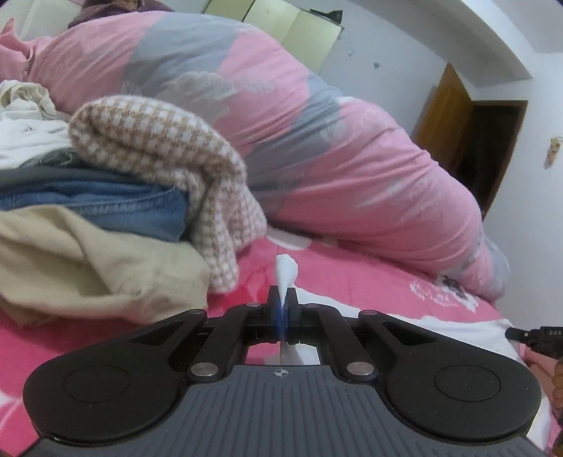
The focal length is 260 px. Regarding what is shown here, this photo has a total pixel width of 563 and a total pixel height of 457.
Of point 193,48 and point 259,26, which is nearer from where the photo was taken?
point 193,48

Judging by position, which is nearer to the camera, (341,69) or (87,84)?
(87,84)

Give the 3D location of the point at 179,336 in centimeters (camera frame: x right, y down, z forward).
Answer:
(-3.4, 3.4, 7.6)

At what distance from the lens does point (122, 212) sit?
175mm

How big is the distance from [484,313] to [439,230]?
0.406 m

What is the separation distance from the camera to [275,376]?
6.0 cm

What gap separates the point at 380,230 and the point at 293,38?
5.780 feet

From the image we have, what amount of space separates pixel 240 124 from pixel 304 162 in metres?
0.120

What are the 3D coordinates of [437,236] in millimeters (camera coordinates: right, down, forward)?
(354, 13, 532)

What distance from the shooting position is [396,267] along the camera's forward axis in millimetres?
580

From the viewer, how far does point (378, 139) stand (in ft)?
1.444

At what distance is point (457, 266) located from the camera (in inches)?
25.32

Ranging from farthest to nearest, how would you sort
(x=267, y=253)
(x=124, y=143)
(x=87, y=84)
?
(x=267, y=253)
(x=87, y=84)
(x=124, y=143)

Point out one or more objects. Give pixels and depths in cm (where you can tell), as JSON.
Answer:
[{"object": "tan houndstooth knit", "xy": [158, 141], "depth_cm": 17.6}, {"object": "pink floral bedspread", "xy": [369, 281], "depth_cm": 46.7}, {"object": "white garment", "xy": [286, 269]}, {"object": "beige garment", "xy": [88, 267], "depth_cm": 13.1}, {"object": "wooden door", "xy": [447, 123], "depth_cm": 188.7}]

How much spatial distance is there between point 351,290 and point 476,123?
271.3 cm

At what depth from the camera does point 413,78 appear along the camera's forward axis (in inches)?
77.99

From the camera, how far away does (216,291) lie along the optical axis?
241 mm

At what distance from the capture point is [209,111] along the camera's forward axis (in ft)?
1.075
